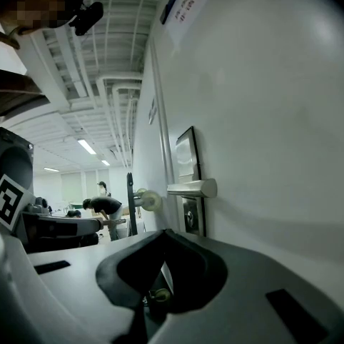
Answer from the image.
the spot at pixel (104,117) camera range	187.8 cm
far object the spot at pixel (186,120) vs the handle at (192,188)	the spot at pixel (186,120)
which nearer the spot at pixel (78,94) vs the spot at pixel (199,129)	the spot at pixel (199,129)
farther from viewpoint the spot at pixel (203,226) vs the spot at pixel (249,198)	the spot at pixel (203,226)
